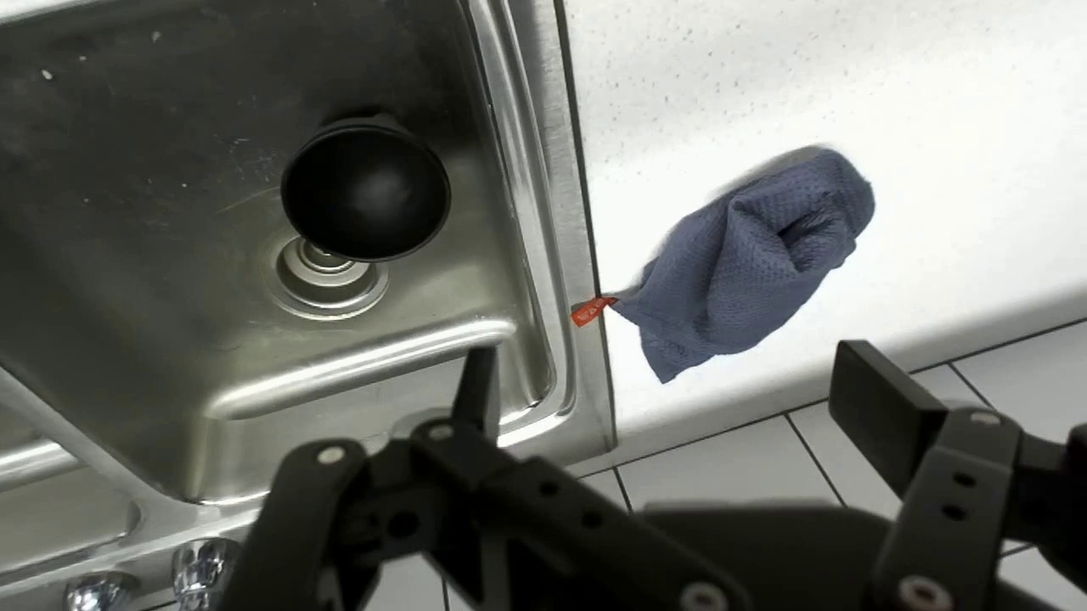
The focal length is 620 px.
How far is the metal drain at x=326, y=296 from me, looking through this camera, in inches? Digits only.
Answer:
24.2
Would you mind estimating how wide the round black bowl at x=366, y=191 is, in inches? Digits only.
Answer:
4.6
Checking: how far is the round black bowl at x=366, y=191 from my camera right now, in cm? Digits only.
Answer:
48.5
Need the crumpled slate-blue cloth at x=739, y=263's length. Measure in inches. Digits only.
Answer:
8.4
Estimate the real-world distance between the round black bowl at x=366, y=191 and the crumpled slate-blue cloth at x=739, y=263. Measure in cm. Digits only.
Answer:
28.9
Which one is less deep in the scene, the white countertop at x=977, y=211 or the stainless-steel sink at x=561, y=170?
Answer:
stainless-steel sink
